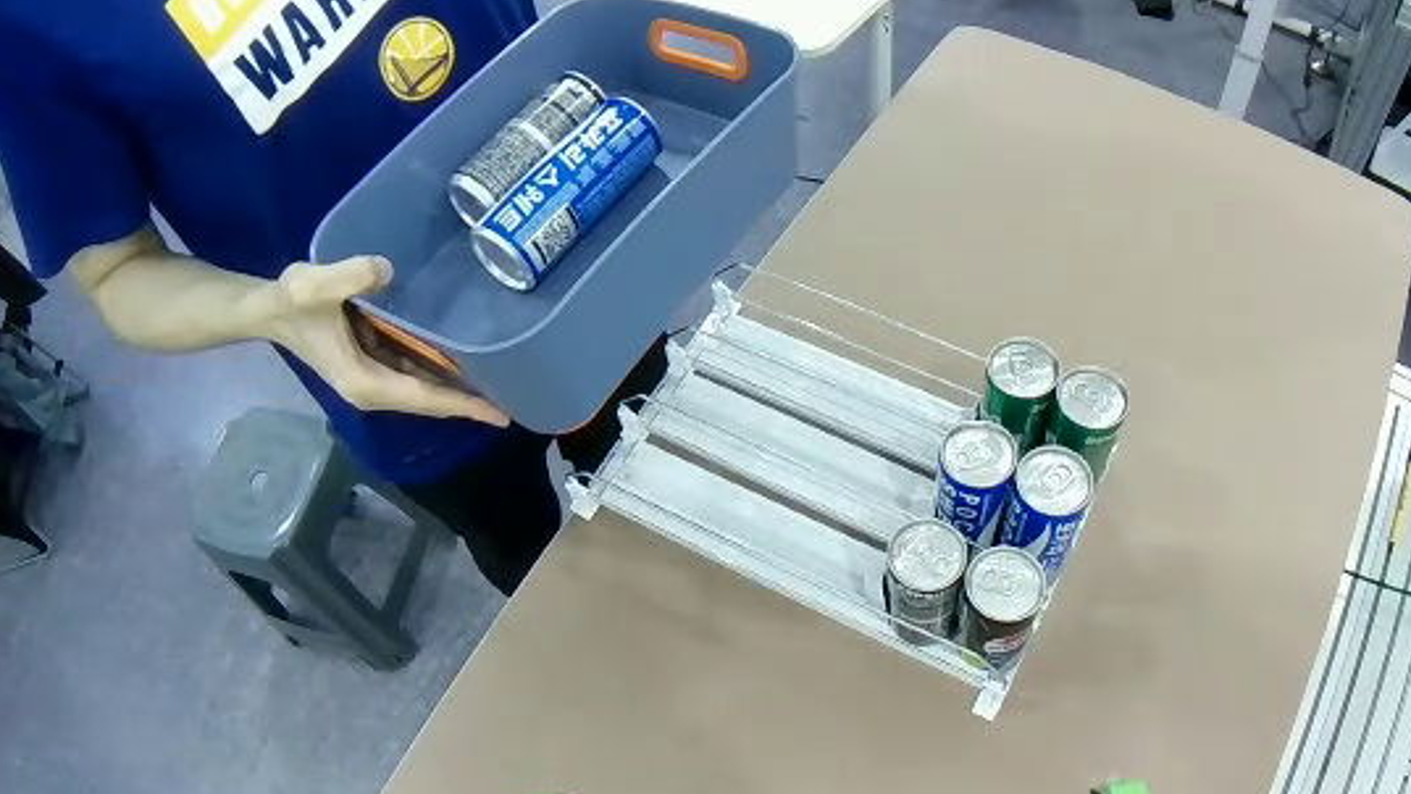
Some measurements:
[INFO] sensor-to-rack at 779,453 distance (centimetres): 77.5
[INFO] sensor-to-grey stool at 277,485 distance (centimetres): 133.0
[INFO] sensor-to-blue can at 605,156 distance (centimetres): 53.9
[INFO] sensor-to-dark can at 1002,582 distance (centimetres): 59.3
